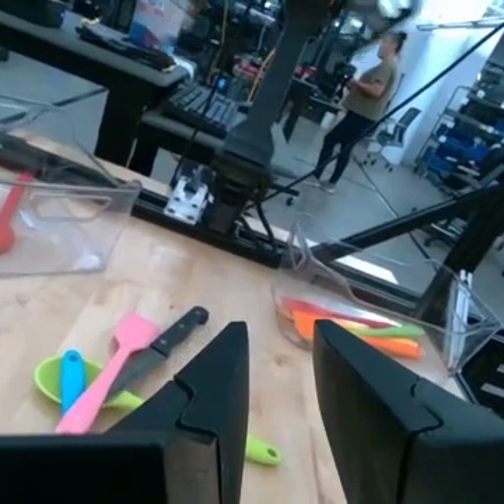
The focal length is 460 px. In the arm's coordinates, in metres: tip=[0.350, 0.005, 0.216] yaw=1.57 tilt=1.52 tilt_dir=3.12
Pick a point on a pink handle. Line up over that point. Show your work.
Pink handle: pixel (77, 420)
Spot straight below the gripper: below the image
Error right in the image ~ -0.051 m
Error up in the image ~ 0.141 m
Image right, in the arm's axes = (cos(yaw), sin(yaw)) = (cos(1.57), sin(1.57)) = (0.001, 1.000)
Image up, in the arm's axes = (-sin(yaw), cos(yaw)) = (-1.000, 0.001)
Move = error right * image right + error up * image up = -0.051 * (0.001, 1.000) + 0.141 * (-1.000, 0.001) = (-0.141, -0.051) m
Target = tip + move = (0.350, 0.005) + (-0.141, -0.051) = (0.209, -0.046) m
Length of the move = sqrt((-0.141)**2 + (-0.051)**2) = 0.150 m
Already lined up (within 0.02 m)? 0.150 >= 0.02, so no
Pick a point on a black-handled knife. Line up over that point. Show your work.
Black-handled knife: pixel (144, 361)
Spot straight below the gripper: below the image
Error right in the image ~ -0.020 m
Error up in the image ~ 0.228 m
Image right, in the arm's axes = (cos(yaw), sin(yaw)) = (cos(1.57), sin(1.57)) = (0.001, 1.000)
Image up, in the arm's axes = (-sin(yaw), cos(yaw)) = (-1.000, 0.001)
Move = error right * image right + error up * image up = -0.020 * (0.001, 1.000) + 0.228 * (-1.000, 0.001) = (-0.228, -0.020) m
Target = tip + move = (0.350, 0.005) + (-0.228, -0.020) = (0.122, -0.015) m
Length of the move = sqrt((-0.228)**2 + (-0.020)**2) = 0.229 m
Already lined up (within 0.02 m)? 0.229 >= 0.02, so no
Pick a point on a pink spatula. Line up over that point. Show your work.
Pink spatula: pixel (136, 331)
Spot straight below the gripper: below the image
Error right in the image ~ -0.036 m
Error up in the image ~ 0.277 m
Image right, in the arm's axes = (cos(yaw), sin(yaw)) = (cos(1.57), sin(1.57)) = (0.001, 1.000)
Image up, in the arm's axes = (-sin(yaw), cos(yaw)) = (-1.000, 0.001)
Move = error right * image right + error up * image up = -0.036 * (0.001, 1.000) + 0.277 * (-1.000, 0.001) = (-0.277, -0.036) m
Target = tip + move = (0.350, 0.005) + (-0.277, -0.036) = (0.073, -0.031) m
Length of the move = sqrt((-0.277)**2 + (-0.036)**2) = 0.279 m
Already lined up (within 0.02 m)? 0.279 >= 0.02, so no
